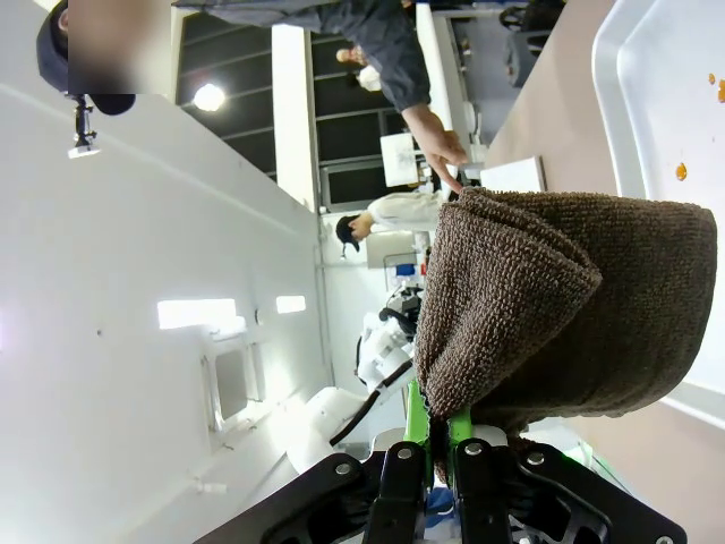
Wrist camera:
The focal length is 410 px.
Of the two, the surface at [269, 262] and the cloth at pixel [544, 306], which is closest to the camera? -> The cloth at pixel [544, 306].
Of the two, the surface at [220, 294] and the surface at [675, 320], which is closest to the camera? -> The surface at [675, 320].
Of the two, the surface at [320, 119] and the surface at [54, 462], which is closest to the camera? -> The surface at [54, 462].
